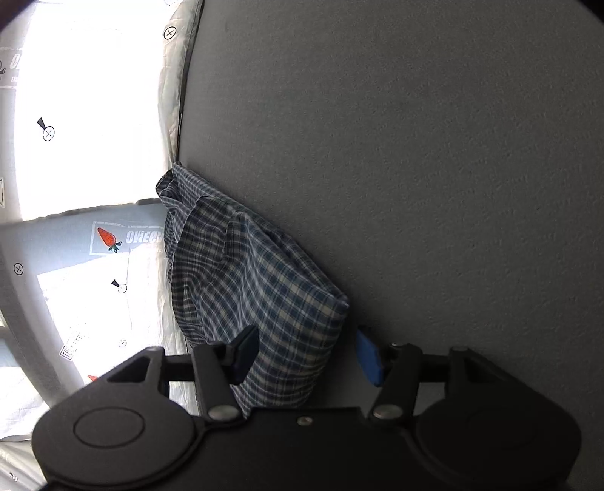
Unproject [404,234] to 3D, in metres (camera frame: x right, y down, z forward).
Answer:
(0.049, -0.015, 0.139)

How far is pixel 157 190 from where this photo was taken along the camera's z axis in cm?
44.7

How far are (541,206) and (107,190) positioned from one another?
0.629 m

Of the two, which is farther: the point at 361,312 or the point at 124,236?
the point at 124,236

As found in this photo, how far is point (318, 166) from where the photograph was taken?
18.2 cm

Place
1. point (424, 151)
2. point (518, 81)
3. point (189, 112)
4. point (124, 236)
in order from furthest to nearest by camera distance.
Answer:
point (124, 236) → point (189, 112) → point (424, 151) → point (518, 81)

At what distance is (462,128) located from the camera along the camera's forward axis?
0.332 ft

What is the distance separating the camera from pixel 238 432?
50mm

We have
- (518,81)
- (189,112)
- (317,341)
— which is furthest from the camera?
(189,112)

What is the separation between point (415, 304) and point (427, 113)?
9.7cm

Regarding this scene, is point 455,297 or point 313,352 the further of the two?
point 313,352

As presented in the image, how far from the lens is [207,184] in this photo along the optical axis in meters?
0.316

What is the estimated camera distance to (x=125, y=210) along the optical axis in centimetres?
49.6

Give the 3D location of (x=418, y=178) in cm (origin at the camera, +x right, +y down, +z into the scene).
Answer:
(5.3, -4.1, 12.6)

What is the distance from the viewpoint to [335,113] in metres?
0.161

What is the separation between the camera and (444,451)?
0.134 feet

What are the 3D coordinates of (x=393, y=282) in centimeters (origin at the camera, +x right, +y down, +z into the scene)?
(4.6, 1.1, 14.9)

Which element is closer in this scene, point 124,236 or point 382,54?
point 382,54

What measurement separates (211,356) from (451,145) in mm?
131

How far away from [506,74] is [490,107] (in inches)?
0.72

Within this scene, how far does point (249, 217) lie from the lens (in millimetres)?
233

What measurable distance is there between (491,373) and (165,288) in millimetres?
738

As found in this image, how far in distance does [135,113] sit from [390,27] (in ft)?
1.655
